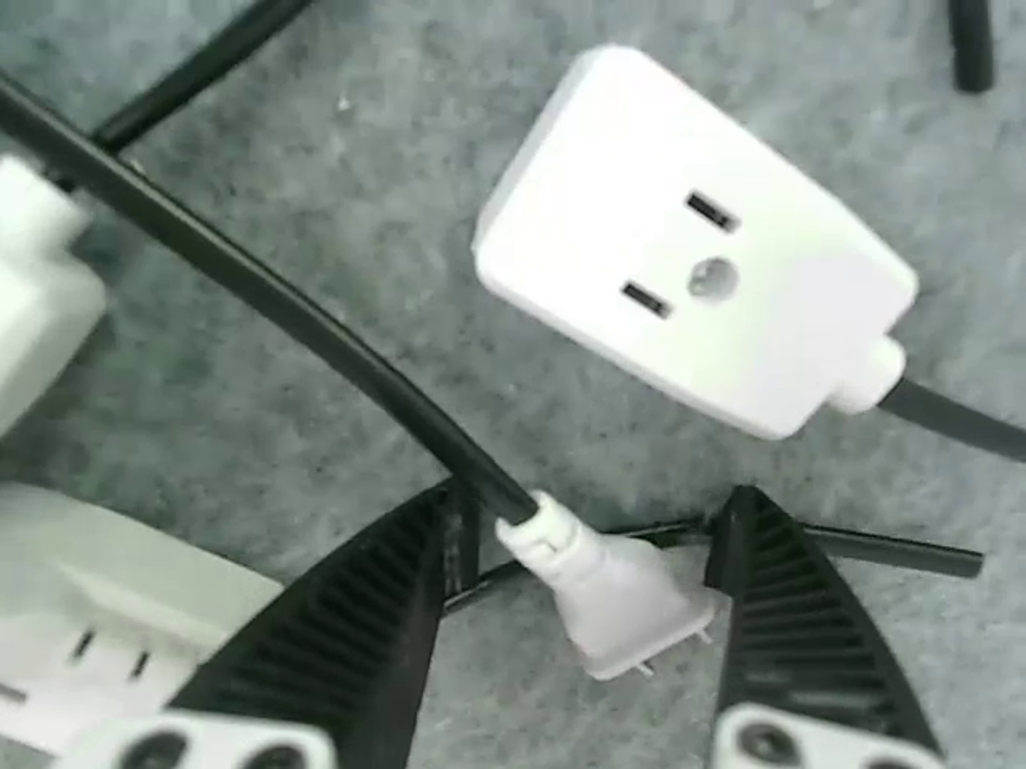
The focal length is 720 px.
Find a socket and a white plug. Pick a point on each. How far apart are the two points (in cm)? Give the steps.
Socket: pixel (690, 306), depth: about 8.2 cm
White plug: pixel (624, 606), depth: about 11.1 cm
Difference in the image plane: about 4.3 cm
Depth difference = 11.1 - 8.2 = 2.9 cm
Distance = sqrt(difference in the image plane^2 + depth difference^2) = sqrt(4.3^2 + 2.9^2) = 5.2 cm
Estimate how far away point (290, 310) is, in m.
0.084
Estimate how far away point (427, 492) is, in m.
0.111
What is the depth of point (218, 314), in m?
0.098
